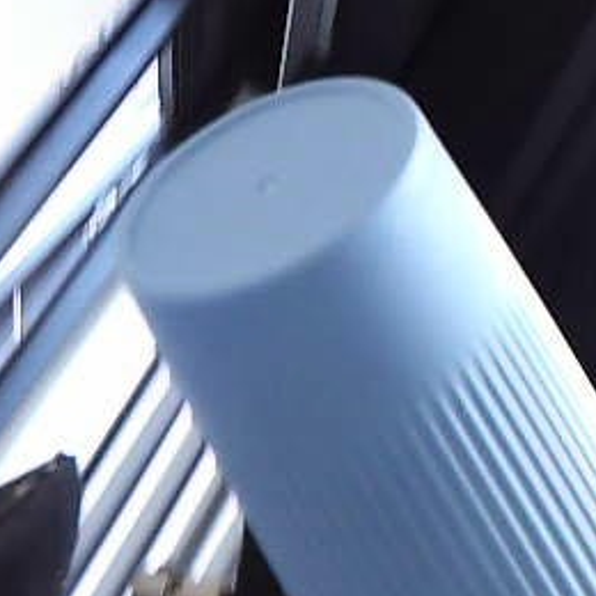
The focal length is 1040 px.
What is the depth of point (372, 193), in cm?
19.1
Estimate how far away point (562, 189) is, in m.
2.692
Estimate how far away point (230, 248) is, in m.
0.196
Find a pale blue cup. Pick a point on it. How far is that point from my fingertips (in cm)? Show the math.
Where the fingertips would meet: at (431, 482), depth ≈ 13.3 cm
Pale blue cup: at (438, 482), depth ≈ 19.5 cm
Forward = object depth - fingertip depth = 19.5 - 13.3 = 6.2 cm
Right of the fingertips ≈ 0.1 cm
Down from the fingertips ≈ 1.3 cm
Total distance = sqrt(forward^2 + right^2 + down^2) = sqrt(6.2^2 + 0.1^2 + 1.3^2) = 6.3 cm
